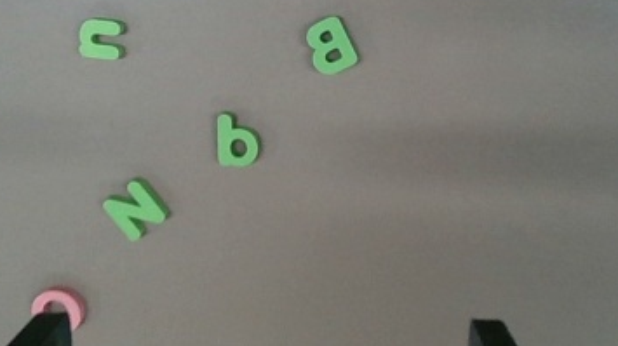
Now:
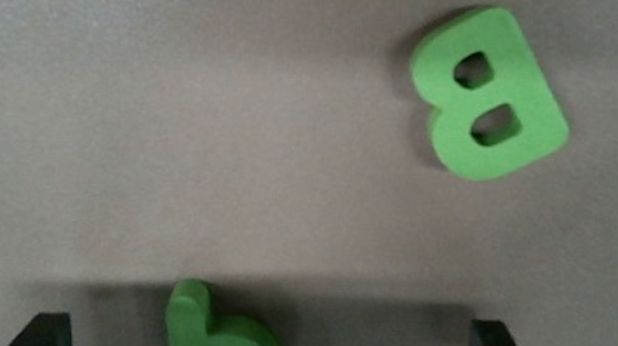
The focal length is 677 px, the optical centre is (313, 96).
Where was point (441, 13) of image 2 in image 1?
[318, 17]
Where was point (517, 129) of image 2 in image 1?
[340, 57]
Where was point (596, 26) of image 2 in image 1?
[370, 24]
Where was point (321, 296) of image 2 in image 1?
[274, 119]
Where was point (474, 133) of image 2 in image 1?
[326, 58]
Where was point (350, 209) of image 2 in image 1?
[285, 86]
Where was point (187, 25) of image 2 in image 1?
[231, 17]
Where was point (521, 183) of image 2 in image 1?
[345, 78]
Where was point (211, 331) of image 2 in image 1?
[233, 128]
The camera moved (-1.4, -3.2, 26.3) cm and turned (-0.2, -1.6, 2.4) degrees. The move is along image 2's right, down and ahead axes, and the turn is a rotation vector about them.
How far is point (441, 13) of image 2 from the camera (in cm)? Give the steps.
Same point in image 1: (318, 17)
Lens distortion: small
Without the rotation = (318, 17) rotated by (0.2, 1.6, -2.4) degrees = (334, 14)
Disparity in x = 334 - 441 = -107 px
Pixels from centre = 334 - 313 = 21 px
Depth = (focal length * move right - pixels from centre * move ahead) / disparity = (677 * (-1.4) - 21 * 26.3) / (-107) = (-947.8 - 552.3) / (-107) = -1500.1 / (-107) = 14.0 cm
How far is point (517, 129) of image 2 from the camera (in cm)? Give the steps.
Same point in image 1: (340, 57)
Lens distortion: small
Without the rotation = (340, 57) rotated by (0.2, 1.6, -2.4) degrees = (357, 53)
Disparity in x = 357 - 517 = -160 px
Pixels from centre = 357 - 313 = 44 px
Depth = (focal length * move right - pixels from centre * move ahead) / disparity = (677 * (-1.4) - 44 * 26.3) / (-160) = (-947.8 - 1157.2) / (-160) = -2105 / (-160) = 13.2 cm
